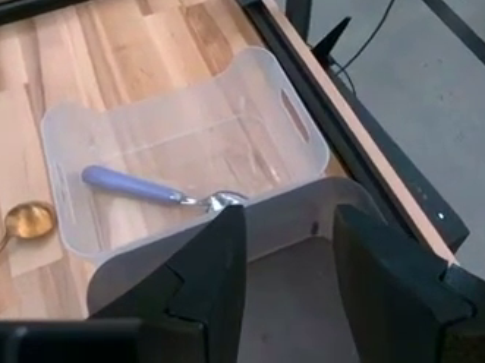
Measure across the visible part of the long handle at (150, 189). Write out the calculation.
Actual size ~ 10.4 cm
Endpoints: (82, 173), (193, 200)
Size in pixels = sqrt((193 - 82)**2 + (200 - 173)**2) = 114 px
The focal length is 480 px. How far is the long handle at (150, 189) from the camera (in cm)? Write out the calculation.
Depth = focal length * actual size / size in pixels = 480 * 10.4 / 114 = 43.8 cm
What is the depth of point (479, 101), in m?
1.532
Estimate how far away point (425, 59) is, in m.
1.635
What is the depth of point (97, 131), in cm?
46.0
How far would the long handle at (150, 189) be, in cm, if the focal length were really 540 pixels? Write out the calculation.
Depth = focal length * actual size / size in pixels = 540 * 10.4 / 114 = 49.3 cm
